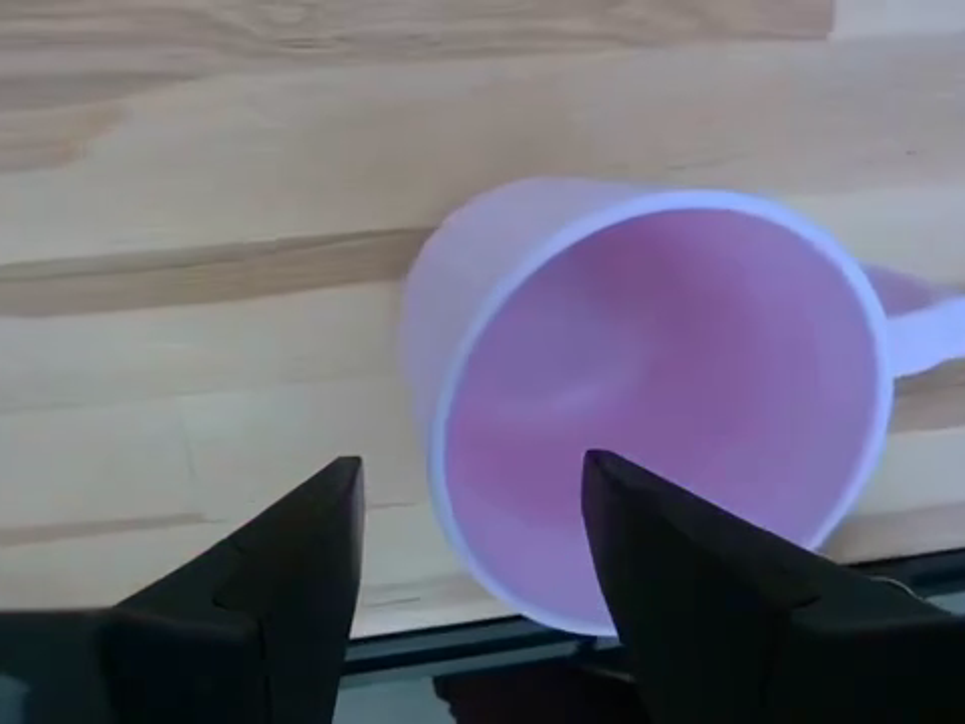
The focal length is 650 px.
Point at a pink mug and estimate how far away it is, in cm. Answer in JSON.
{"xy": [668, 411], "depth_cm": 18.6}
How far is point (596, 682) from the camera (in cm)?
25.4
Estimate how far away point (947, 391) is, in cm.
24.1
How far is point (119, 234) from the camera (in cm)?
18.3
